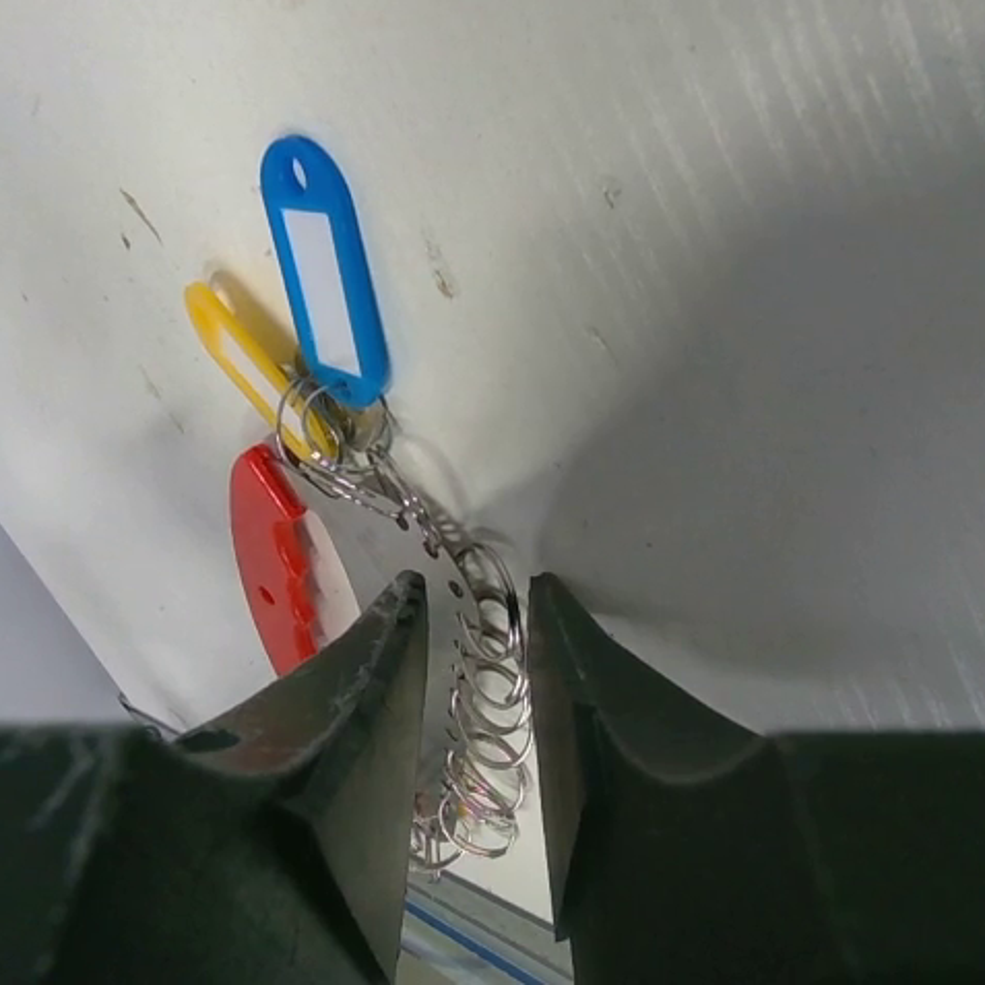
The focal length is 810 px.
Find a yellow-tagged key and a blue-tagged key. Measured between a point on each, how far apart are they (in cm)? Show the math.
Yellow-tagged key: pixel (242, 356), depth ~ 16.7 cm
Blue-tagged key: pixel (306, 195), depth ~ 13.2 cm
Difference in the image plane ~ 3.0 cm
Depth difference = 16.7 - 13.2 = 3.5 cm
Distance = sqrt(difference in the image plane**2 + depth difference**2) = sqrt(3.0**2 + 3.5**2) = 4.6 cm
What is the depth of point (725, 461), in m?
0.10
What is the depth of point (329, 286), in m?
0.14
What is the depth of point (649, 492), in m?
0.12
